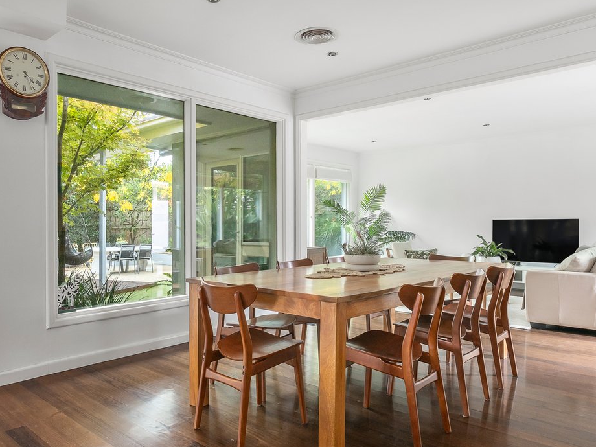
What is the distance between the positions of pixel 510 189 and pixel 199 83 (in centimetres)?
639

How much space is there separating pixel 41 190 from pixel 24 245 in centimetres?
41

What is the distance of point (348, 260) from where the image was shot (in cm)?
357

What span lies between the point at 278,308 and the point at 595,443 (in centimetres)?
167

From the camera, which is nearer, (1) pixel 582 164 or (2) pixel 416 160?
(1) pixel 582 164

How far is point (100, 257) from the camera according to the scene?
12.4 feet

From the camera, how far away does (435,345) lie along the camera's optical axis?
255cm

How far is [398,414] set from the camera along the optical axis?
9.23ft

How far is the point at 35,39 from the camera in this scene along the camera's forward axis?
3.24m

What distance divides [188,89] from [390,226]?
664cm

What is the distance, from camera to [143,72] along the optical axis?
401cm

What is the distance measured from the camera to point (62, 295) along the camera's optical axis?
11.4 feet

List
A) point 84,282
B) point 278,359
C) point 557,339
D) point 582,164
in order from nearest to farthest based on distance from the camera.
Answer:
point 278,359, point 84,282, point 557,339, point 582,164

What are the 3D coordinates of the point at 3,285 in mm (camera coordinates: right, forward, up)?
(-1973, 3047, -414)

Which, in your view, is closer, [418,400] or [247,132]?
[418,400]

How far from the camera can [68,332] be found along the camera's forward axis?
3444 mm

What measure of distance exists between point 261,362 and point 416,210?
26.2ft

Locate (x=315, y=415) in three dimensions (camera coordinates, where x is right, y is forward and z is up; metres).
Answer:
(0.09, 2.75, -1.08)

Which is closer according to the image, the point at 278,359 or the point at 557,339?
the point at 278,359

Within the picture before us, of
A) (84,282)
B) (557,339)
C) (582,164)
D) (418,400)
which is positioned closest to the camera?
(418,400)

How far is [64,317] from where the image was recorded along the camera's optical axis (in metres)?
3.44

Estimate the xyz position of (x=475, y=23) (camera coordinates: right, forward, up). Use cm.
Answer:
(132, 382, 151)

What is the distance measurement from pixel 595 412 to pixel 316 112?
12.3 feet
